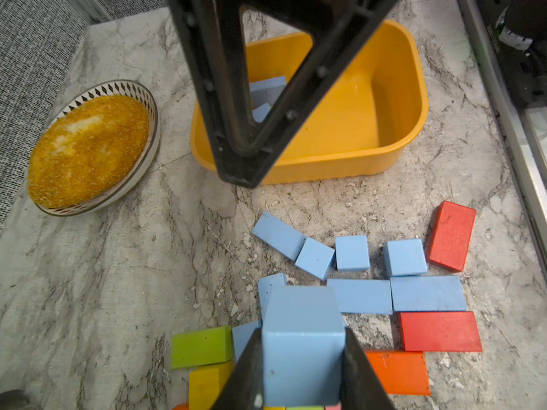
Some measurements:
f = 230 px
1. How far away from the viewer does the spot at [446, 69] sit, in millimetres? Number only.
263
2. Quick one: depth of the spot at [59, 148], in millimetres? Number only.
298
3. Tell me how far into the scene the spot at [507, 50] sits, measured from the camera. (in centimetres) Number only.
23.8
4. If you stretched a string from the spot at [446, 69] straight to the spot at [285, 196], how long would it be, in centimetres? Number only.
24.6
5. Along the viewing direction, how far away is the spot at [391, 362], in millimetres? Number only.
179
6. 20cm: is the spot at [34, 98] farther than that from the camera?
yep
